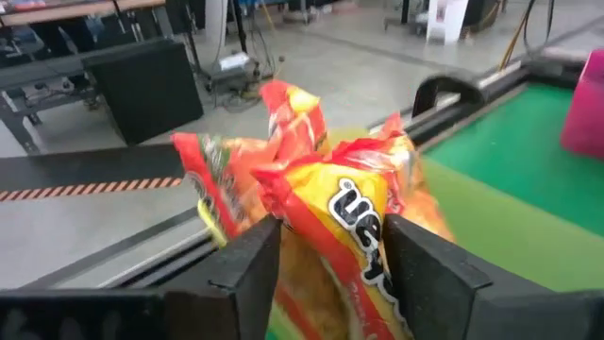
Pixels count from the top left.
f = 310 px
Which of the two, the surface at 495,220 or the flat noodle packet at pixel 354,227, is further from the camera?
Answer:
the surface at 495,220
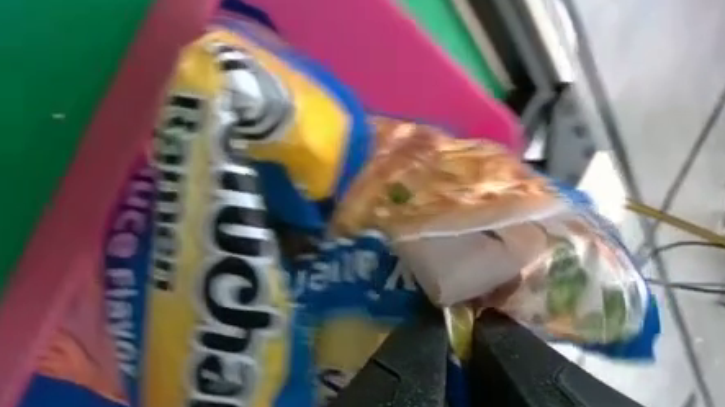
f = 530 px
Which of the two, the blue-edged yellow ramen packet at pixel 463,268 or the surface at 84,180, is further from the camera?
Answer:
the surface at 84,180
